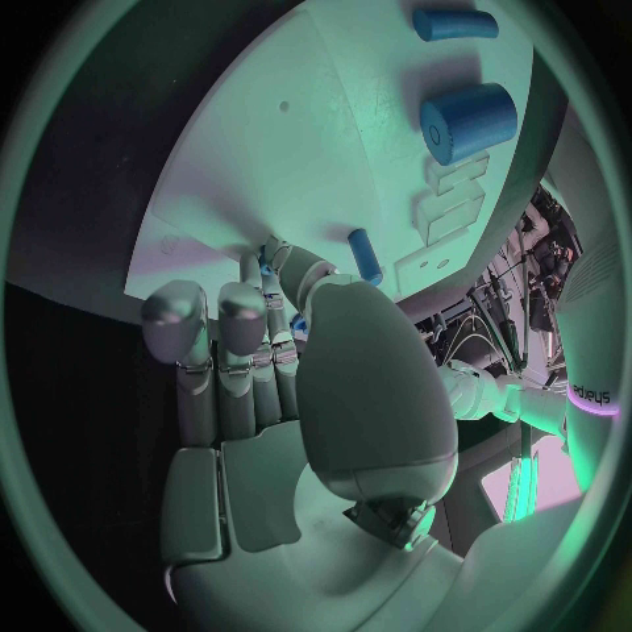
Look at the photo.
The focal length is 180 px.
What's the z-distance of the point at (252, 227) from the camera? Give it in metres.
0.109 m or so.
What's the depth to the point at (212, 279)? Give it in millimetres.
159 mm, roughly.
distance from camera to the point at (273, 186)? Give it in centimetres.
9.0 cm from the camera.
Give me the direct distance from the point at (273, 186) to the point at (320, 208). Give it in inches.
They're about 1.4 in apart.
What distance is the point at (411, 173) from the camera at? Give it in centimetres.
Roughly 10.5 cm from the viewpoint.
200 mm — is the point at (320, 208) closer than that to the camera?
yes
